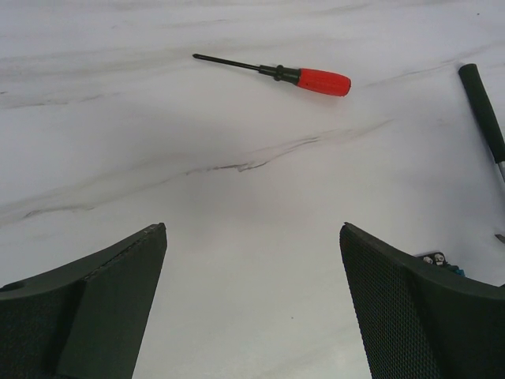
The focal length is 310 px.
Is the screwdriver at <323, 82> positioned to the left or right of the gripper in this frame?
right
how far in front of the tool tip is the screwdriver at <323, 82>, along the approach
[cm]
~21.1cm
